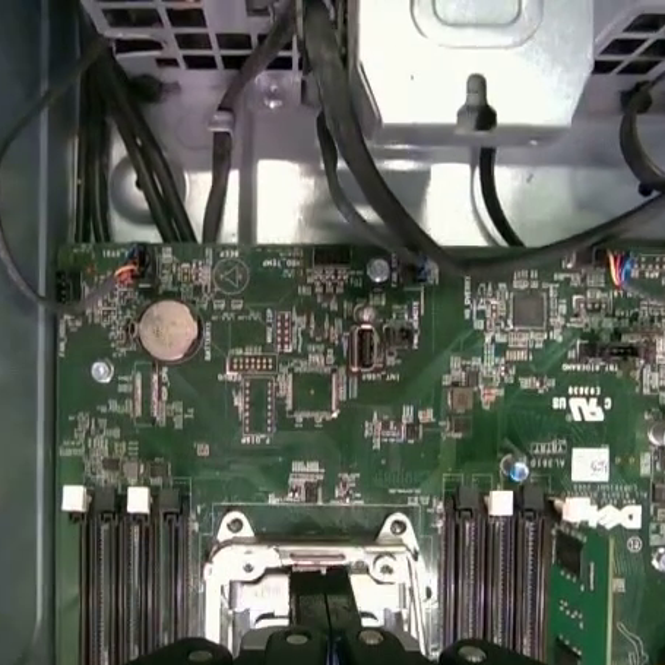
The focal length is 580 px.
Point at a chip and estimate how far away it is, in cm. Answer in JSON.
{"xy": [529, 306], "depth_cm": 19.9}
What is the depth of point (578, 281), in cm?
19.9
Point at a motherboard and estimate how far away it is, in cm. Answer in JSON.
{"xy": [519, 452], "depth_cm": 19.9}
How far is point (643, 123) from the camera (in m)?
0.213
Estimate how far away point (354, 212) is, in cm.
15.2
